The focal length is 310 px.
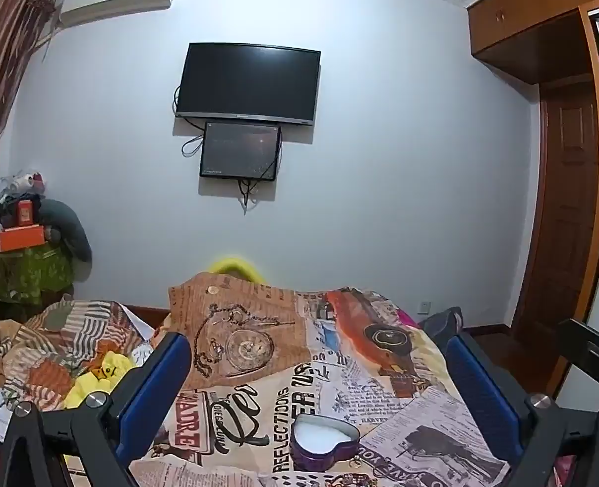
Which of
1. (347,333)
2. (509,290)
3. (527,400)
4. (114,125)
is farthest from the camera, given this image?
(509,290)

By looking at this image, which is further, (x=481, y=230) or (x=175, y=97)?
(x=481, y=230)

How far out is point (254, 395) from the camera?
51.2 cm

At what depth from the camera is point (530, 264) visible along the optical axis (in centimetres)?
178.3

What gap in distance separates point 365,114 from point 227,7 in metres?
1.071

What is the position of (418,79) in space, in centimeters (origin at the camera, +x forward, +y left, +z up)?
(158.1, -72.0, 102.0)

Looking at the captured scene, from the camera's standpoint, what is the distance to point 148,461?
29.1 centimetres

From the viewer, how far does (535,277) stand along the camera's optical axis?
5.638 ft

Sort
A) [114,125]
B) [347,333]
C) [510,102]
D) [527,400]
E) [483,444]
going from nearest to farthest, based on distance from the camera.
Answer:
1. [527,400]
2. [483,444]
3. [347,333]
4. [114,125]
5. [510,102]

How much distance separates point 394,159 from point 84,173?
1.829m

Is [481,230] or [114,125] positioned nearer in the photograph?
[114,125]

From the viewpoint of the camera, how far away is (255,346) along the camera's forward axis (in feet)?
2.508

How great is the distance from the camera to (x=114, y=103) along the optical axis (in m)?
1.385

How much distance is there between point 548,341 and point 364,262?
1472 mm

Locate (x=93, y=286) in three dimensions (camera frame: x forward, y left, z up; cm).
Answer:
(155.1, 127.3, -25.3)

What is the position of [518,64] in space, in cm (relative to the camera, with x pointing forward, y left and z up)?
(144.4, -151.2, 127.5)

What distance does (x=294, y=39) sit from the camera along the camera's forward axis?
145.7 cm

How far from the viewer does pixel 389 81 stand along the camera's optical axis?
1566 mm

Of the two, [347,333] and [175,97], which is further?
[175,97]

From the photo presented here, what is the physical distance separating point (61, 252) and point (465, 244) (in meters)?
2.517

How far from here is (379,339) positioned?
868 millimetres

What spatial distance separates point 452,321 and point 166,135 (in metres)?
1.960

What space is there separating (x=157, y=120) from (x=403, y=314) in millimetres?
1540
